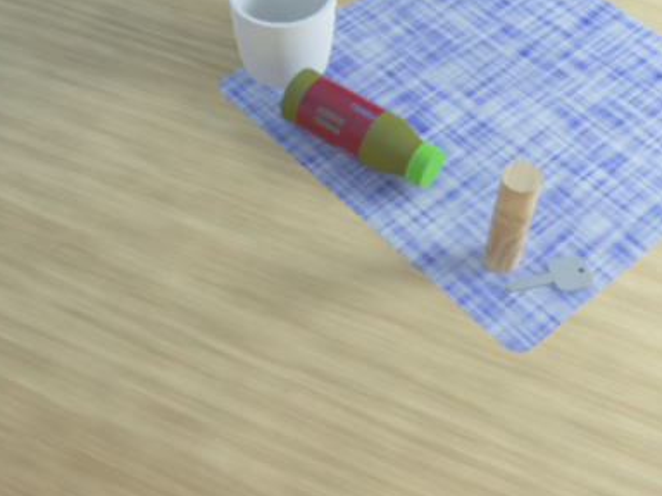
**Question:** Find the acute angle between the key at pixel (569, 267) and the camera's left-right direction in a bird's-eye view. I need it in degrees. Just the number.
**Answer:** 14

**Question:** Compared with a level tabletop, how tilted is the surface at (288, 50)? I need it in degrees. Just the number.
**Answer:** 87

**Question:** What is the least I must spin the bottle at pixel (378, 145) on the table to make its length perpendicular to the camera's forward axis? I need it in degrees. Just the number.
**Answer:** 38

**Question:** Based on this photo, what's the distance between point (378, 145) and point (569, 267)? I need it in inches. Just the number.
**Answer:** 6.1

